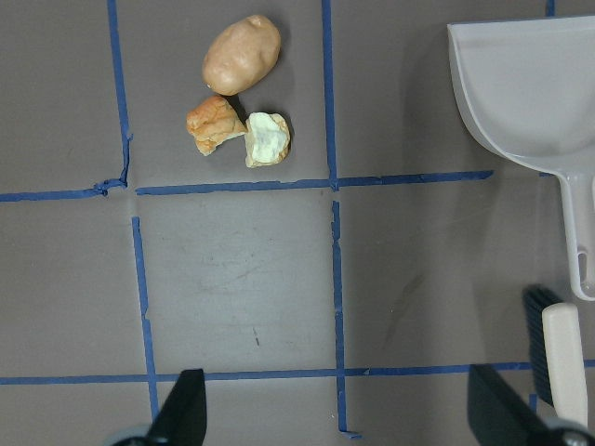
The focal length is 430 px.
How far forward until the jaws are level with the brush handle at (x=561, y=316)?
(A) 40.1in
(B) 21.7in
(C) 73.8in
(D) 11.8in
D
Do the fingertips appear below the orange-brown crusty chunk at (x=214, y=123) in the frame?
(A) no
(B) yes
B
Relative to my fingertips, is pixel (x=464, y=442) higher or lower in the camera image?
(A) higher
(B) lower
B
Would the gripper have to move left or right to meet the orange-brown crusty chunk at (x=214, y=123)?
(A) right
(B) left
B
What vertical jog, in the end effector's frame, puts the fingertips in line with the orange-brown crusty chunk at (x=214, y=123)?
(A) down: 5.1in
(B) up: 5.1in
B
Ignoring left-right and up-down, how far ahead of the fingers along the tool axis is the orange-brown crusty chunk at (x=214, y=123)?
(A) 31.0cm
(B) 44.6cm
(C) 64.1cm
A
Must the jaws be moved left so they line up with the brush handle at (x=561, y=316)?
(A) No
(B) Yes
A
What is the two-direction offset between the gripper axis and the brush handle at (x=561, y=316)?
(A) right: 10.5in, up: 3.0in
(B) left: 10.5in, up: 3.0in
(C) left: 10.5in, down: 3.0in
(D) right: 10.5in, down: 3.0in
D
